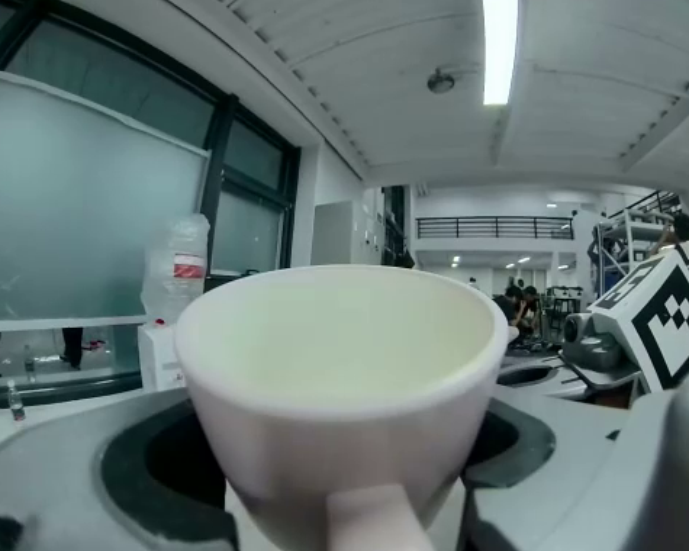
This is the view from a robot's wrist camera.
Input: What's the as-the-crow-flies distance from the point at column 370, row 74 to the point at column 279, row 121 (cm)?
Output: 92.4 centimetres
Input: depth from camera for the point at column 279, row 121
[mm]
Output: 1761 millimetres
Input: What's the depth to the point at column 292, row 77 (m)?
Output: 1.488 metres
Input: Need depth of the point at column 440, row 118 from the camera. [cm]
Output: 192.4 centimetres
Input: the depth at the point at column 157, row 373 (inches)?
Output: 24.8 inches
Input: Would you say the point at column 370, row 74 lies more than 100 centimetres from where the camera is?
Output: Yes
